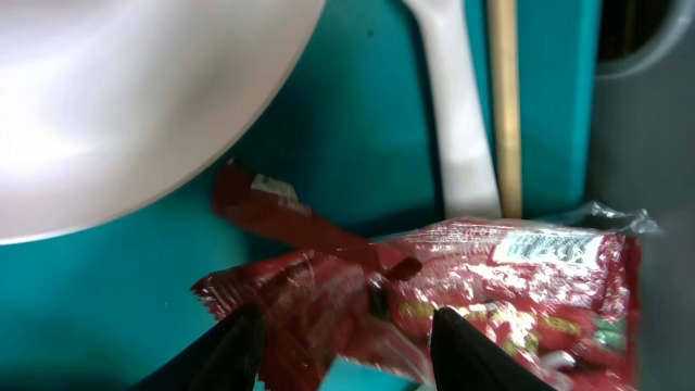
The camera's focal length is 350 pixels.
Prompt: Does the camera see the surface at (607, 194) at a greater distance than the surface at (143, 169)? True or false?
Response: True

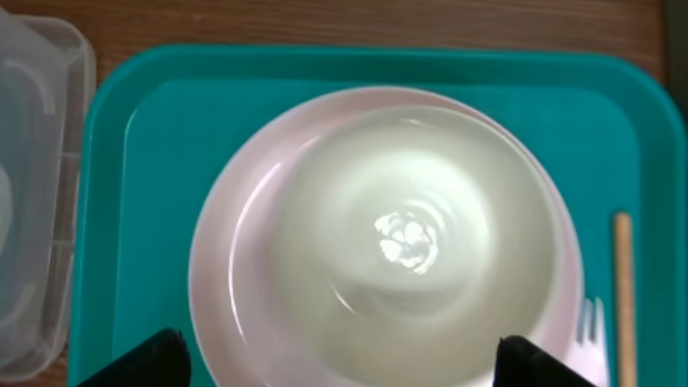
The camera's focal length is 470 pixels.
Prompt: Does the camera see the surface at (412, 108) at a greater distance than the surface at (111, 20)? True or false?
Response: False

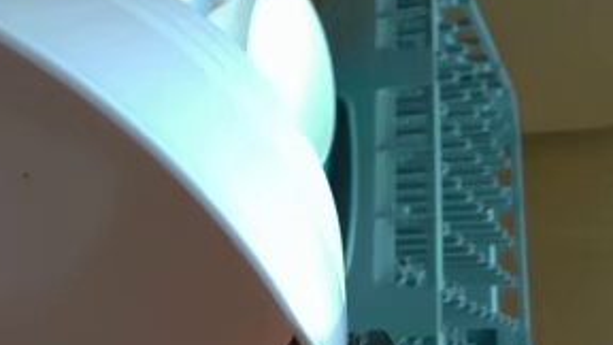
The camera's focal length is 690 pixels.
Prompt: Does the camera see the surface at (431, 7) at a greater distance than the surface at (601, 171)? True or false?
Response: False

